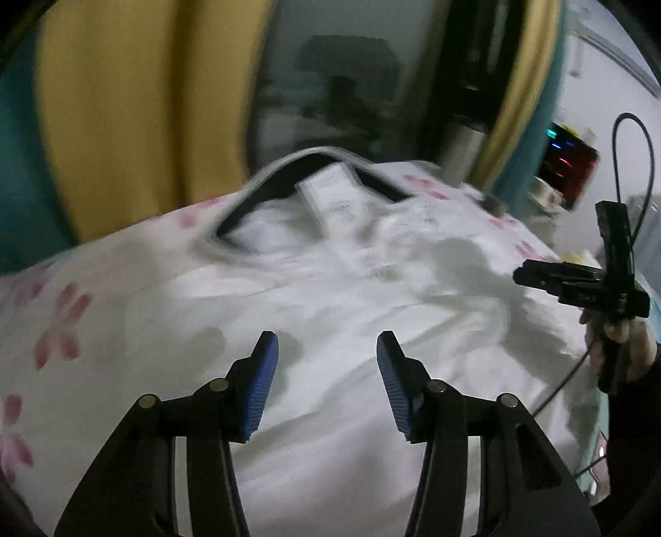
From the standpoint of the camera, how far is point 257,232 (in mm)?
242

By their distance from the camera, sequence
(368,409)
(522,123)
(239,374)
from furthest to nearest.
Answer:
(522,123) → (368,409) → (239,374)

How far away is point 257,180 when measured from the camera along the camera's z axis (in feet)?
0.761

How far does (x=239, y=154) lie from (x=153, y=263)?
18.1 cm

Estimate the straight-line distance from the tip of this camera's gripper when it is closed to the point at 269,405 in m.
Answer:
0.076

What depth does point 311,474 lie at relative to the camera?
12.5cm

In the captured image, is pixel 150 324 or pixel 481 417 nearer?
pixel 481 417

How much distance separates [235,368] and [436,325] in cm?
20.0

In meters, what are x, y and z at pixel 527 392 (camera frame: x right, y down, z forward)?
(0.207, 0.126, 0.179)

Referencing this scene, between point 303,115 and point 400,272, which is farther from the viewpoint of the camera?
point 303,115

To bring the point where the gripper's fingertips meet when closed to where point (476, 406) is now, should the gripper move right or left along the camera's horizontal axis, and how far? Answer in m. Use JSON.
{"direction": "right", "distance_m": 0.050}

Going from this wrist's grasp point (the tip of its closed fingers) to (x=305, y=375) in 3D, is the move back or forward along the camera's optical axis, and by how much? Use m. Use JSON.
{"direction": "forward", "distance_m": 0.046}

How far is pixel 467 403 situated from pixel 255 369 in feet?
0.251

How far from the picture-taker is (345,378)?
0.180 metres

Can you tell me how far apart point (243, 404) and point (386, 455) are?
0.131 m

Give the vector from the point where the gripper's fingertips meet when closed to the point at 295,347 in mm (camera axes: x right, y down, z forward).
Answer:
(-26, 26, 61)

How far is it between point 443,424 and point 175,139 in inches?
13.75

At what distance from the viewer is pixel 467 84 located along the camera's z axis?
623 mm

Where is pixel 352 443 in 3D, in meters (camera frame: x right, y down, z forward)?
(0.017, 0.119, 0.144)

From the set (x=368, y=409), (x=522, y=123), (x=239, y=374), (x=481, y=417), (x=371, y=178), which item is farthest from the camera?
(x=522, y=123)

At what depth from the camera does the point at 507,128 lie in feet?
2.073

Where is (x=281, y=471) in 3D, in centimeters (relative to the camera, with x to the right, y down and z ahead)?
(-3.0, 12.9, 12.3)

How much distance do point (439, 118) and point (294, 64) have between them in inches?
24.15

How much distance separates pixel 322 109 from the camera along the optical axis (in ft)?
2.020

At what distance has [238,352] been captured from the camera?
0.178 metres

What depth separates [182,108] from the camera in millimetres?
205

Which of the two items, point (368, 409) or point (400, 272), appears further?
point (400, 272)
